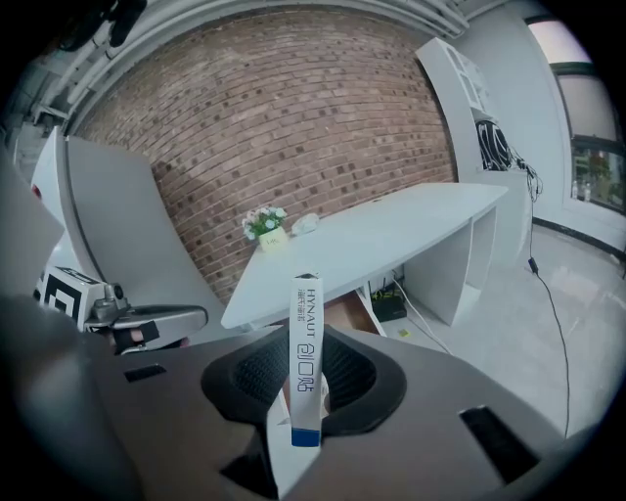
<question>Between point (363, 296) and the slim white box at pixel (305, 364), what's the distance (m)?</question>
<answer>I'd say 0.346 m.</answer>
<question>Seen from the camera, which is farther off, point (292, 139) or the slim white box at pixel (305, 364)?</question>
<answer>Farther: point (292, 139)</answer>
<question>What depth would a depth sensor at the camera report for point (347, 254) (m)?</question>
<answer>About 0.365 m from the camera.</answer>
<question>From the camera's point of view, which is nearer: point (225, 349) or point (363, 296)?</question>
<answer>Closer: point (225, 349)</answer>
<question>Say the depth of point (200, 136). Give it in m.</question>
<answer>It's roughly 0.544 m from the lens.</answer>
<question>What depth would a depth sensor at the camera report for point (267, 199) (m)?</question>
<answer>Estimated at 0.740 m.</answer>
